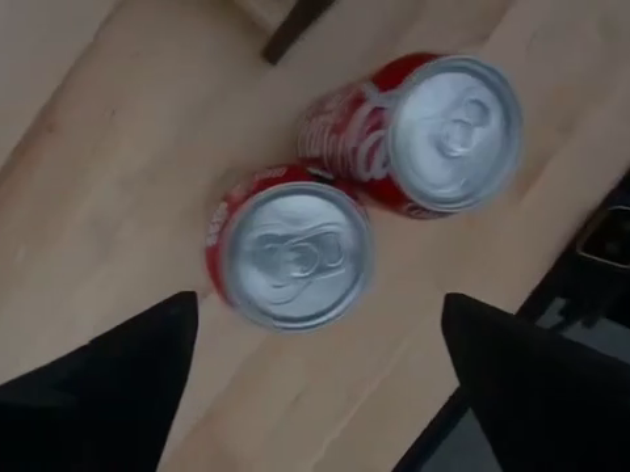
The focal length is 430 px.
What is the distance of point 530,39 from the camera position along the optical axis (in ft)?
0.976

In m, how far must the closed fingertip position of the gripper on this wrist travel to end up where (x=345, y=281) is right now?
0.056

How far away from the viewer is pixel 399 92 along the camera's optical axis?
0.156m

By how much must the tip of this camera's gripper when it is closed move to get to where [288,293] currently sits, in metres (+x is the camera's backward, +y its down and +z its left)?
(-0.048, 0.001, 0.013)

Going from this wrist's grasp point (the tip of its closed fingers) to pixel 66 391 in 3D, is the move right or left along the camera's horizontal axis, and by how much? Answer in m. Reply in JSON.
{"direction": "left", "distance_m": 0.036}

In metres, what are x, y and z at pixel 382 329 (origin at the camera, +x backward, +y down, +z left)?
(-0.310, 0.068, -0.048)

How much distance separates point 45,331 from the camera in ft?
0.819

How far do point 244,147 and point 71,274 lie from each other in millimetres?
131

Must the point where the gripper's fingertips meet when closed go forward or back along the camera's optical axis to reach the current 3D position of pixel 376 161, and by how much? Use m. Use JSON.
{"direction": "forward", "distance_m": 0.052}

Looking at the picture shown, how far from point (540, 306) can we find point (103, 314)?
0.312 metres

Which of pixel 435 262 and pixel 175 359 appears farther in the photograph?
pixel 435 262

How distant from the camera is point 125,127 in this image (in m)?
0.241

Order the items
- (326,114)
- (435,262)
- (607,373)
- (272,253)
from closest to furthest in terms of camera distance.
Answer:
(607,373) → (272,253) → (326,114) → (435,262)

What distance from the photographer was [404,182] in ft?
0.531

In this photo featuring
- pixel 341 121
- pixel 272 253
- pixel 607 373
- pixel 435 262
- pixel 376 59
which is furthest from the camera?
pixel 435 262

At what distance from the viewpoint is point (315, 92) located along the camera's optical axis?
26.5 cm

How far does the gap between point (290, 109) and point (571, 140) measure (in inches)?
8.30

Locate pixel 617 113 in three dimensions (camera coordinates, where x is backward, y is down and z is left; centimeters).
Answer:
(-32.7, -9.0, -22.2)

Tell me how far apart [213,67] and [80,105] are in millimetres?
79

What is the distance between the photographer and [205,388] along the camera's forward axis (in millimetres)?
282

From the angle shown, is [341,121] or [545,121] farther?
[545,121]

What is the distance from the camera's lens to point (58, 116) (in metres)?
0.231

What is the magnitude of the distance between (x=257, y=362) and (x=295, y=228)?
0.164 meters

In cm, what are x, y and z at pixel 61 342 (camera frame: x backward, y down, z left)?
(-25.3, 6.7, 15.9)

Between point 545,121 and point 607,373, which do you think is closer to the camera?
point 607,373

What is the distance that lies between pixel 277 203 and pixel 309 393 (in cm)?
19.7

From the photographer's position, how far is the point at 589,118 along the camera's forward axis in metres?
0.322
